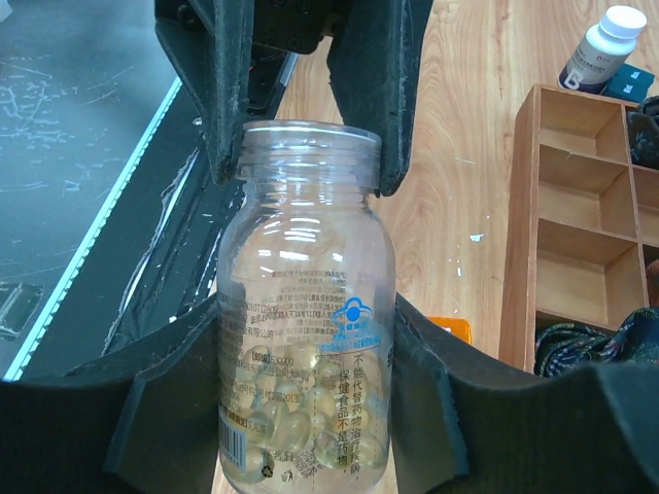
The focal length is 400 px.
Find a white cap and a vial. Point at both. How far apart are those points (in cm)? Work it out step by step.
White cap: pixel (623, 21), depth: about 40.2 cm
Vial: pixel (608, 43), depth: about 41.6 cm
Difference in the image plane: about 1.6 cm
Depth difference = 41.6 - 40.2 = 1.4 cm
Straight-line distance = sqrt(difference in the image plane^2 + depth difference^2) = sqrt(1.6^2 + 1.4^2) = 2.1 cm
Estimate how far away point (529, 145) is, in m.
0.380
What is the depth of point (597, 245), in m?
0.339
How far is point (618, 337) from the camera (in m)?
0.255
